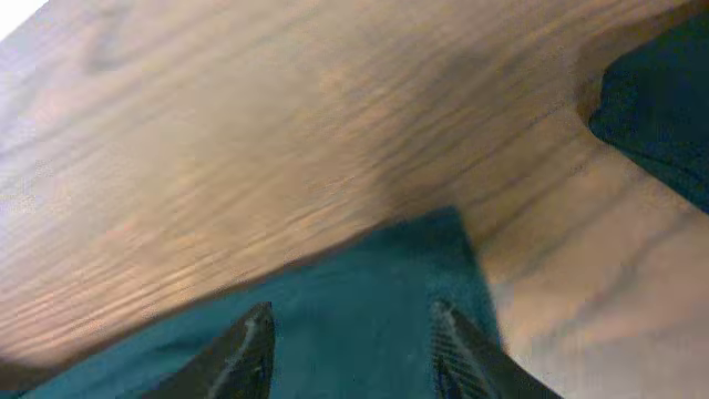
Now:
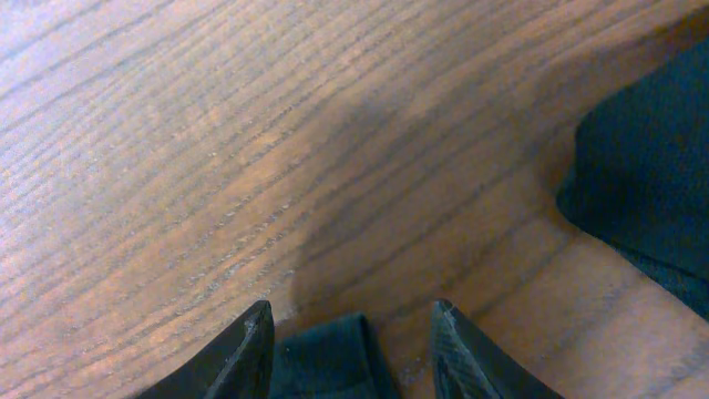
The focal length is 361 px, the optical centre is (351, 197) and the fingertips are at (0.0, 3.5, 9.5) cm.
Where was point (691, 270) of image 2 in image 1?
[676, 162]
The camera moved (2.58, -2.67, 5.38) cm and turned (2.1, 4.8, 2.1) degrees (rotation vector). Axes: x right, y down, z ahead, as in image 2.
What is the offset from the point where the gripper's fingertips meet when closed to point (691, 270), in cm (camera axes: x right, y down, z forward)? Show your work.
Same point in image 1: (676, 162)
Lens distortion: small
With the camera's turn undone = (676, 162) rotated by (-2.1, -4.8, -2.1) degrees = (623, 167)
Shift in y = 167 - 270 = -103 px
Pixels from centre = 167 - 197 = -30 px
Depth = (focal length * move down - pixels from centre * move ahead) / shift = (361 * (-2.67) - (-30) * 5.38) / (-103) = (-963.87 - (-161.4)) / (-103) = -802.47 / (-103) = 7.8 cm
Right of the camera ≈ 7.5 cm
Down from the camera ≈ 1.6 cm
From the fingertips = (right, down, depth) - fingertips = (7.5, 1.6, 7.8) - (0.0, 3.5, 9.5) = (7.5, -1.9, -1.7) cm
Between the fingers? no
